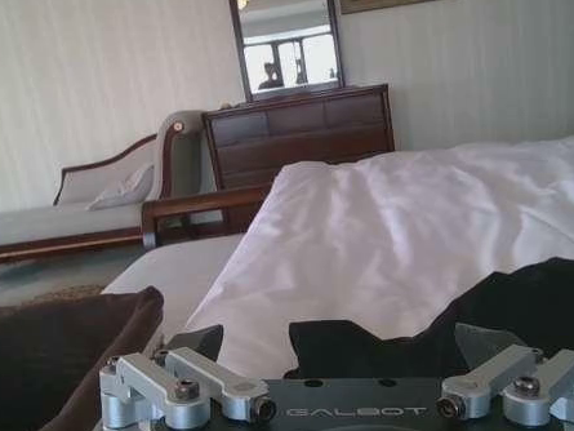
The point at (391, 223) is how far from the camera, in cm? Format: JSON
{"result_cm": 84.3}

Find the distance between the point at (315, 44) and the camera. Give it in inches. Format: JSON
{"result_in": 137.8}

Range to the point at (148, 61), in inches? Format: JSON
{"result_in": 142.1}

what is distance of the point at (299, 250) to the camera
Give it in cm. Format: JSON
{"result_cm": 73.1}

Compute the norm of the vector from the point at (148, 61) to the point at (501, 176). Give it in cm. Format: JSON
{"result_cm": 305.7}

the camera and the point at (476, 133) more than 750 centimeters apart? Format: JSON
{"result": false}

